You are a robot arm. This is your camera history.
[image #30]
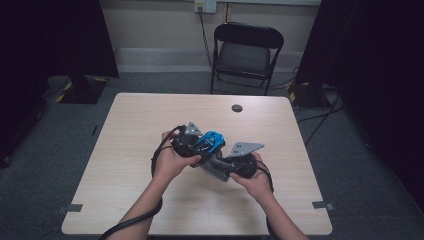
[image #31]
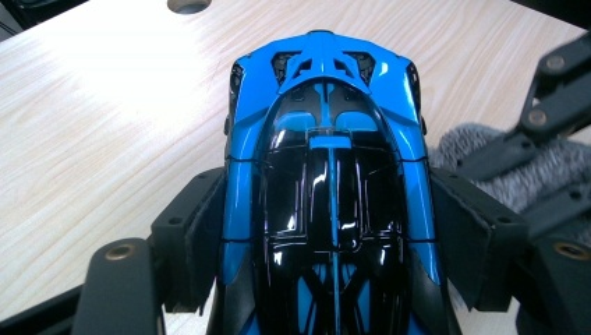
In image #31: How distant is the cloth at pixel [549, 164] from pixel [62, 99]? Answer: 13.4 in
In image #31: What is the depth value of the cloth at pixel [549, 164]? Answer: 4.2 in
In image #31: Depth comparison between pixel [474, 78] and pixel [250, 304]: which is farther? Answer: pixel [474, 78]
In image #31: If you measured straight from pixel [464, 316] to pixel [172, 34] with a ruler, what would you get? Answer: 13.8 in
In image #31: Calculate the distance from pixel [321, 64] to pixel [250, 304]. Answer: 2.9 in
